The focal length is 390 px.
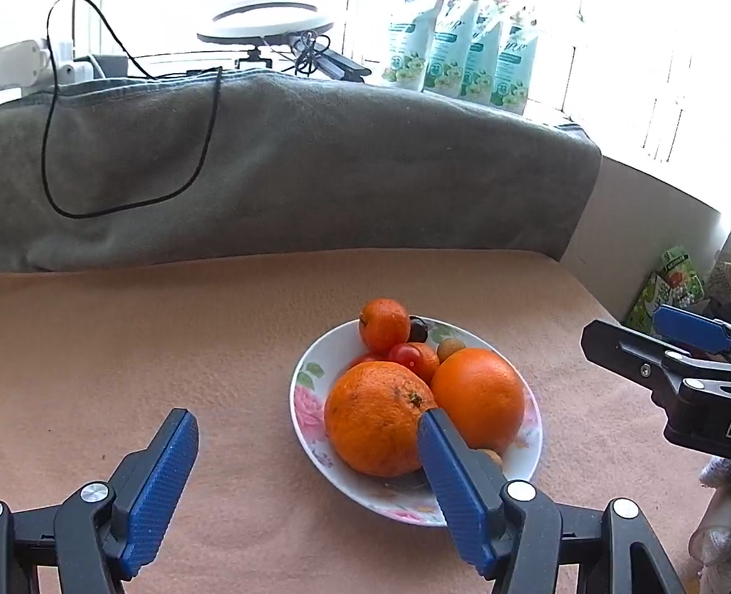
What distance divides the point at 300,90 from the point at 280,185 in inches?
3.56

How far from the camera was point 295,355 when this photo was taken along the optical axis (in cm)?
30.4

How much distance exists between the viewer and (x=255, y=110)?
30.1 centimetres

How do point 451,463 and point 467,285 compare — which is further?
point 467,285

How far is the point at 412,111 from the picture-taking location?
1.136 feet

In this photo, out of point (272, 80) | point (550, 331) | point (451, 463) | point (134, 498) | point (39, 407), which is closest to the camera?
point (134, 498)

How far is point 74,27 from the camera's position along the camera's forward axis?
0.588 metres

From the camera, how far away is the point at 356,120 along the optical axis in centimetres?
33.0

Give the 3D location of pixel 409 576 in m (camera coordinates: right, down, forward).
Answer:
(0.031, 0.155, 0.175)

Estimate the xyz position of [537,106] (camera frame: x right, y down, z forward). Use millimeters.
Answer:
(663, -701, 1213)

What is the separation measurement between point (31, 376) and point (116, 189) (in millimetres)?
183

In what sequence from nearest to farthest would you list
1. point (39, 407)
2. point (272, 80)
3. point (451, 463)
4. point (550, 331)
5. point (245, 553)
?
1. point (451, 463)
2. point (245, 553)
3. point (39, 407)
4. point (272, 80)
5. point (550, 331)

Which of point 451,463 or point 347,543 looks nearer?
point 451,463

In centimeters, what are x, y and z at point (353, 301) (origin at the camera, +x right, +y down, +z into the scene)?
(-1.1, 0.5, 37.2)

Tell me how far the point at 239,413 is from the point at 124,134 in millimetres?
252

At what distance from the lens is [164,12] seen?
742mm

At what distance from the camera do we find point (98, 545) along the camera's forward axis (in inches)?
1.89

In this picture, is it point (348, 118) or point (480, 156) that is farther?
point (480, 156)

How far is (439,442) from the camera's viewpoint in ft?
0.317

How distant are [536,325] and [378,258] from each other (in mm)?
191

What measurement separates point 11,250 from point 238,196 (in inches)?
10.60

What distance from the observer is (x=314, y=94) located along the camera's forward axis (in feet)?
1.022

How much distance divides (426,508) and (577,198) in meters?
0.465
